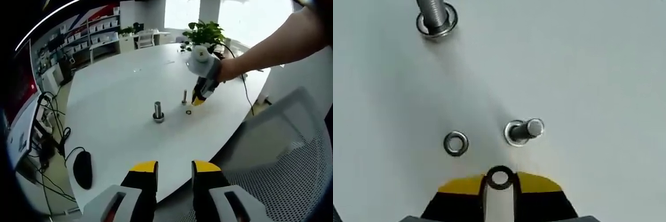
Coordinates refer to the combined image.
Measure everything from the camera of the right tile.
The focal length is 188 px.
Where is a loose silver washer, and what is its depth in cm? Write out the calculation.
Pixel: (455, 143)
Edges: (455, 131), (455, 157)
Span in pixels = 157 - 131 = 26 px
Physical span ~ 2.0 cm
Depth = focal length * physical span / span in pixels = 188 * 2.0 / 26 = 14.5 cm
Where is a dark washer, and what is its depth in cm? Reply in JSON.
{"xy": [500, 178], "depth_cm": 13.3}
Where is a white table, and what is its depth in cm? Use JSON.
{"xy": [595, 31], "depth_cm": 17.6}
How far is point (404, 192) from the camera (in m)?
0.129
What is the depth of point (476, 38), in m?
0.167
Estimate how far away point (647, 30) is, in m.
0.184
